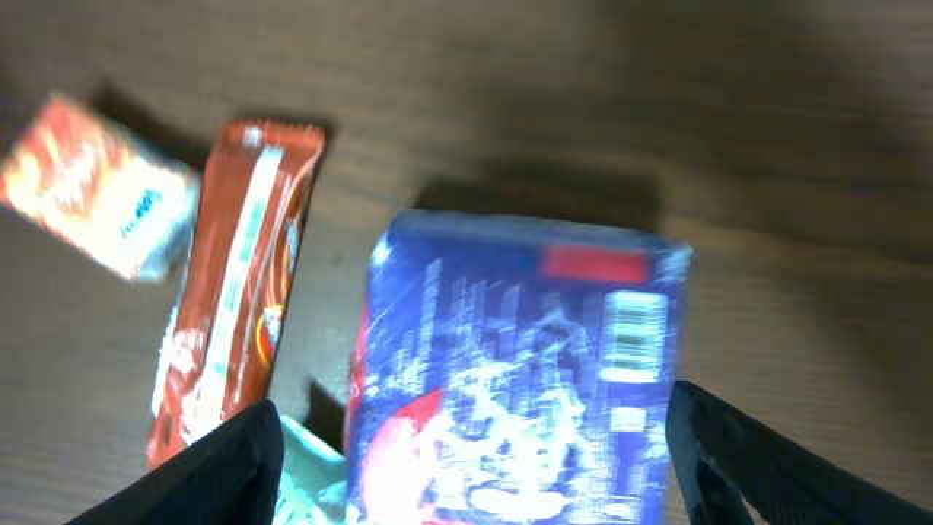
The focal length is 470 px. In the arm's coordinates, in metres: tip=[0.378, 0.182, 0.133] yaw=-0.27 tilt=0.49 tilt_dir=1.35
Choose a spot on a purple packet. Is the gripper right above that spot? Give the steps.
Purple packet: pixel (513, 366)
Spot straight below the gripper: (467, 371)
Gap right in the picture ≈ 0.016 m
Gap up in the picture ≈ 0.001 m
Picture right, in the arm's axes = (cos(yaw), sin(yaw)) = (cos(-0.27), sin(-0.27)) = (0.964, -0.267)
Picture up, in the arm's axes = (-sin(yaw), cos(yaw)) = (0.267, 0.964)
Move = gap right × picture right + gap up × picture up = 0.016 × (0.964, -0.267) + 0.001 × (0.267, 0.964) = (0.016, -0.003) m
Target = tip + move = (0.378, 0.182) + (0.016, -0.003) = (0.394, 0.179) m
Distance to move = √(0.016² + (-0.003)²) = 0.016 m
Lined up (within 0.02 m)? 0.016 < 0.02, so yes
